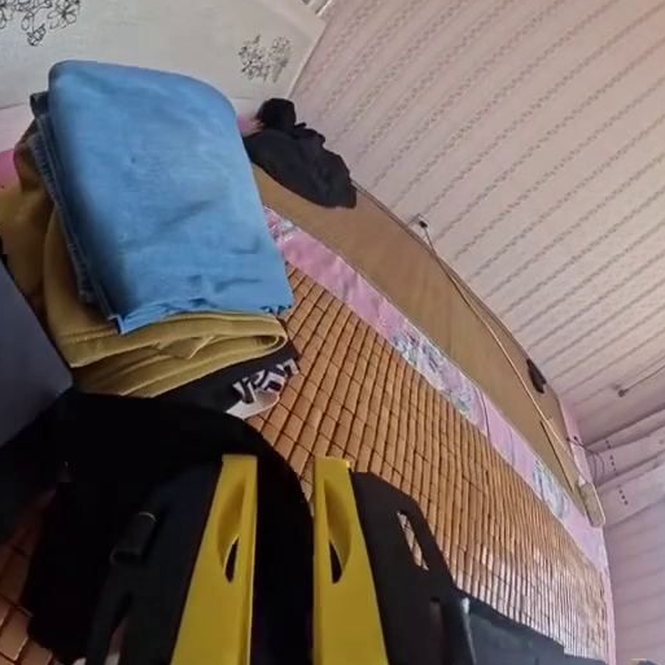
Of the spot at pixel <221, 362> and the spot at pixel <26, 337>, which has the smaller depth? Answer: The spot at pixel <26, 337>
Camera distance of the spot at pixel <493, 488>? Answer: ~0.758 m
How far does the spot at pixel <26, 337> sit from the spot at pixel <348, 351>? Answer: ~0.576 m
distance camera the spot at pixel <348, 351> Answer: ~0.705 m
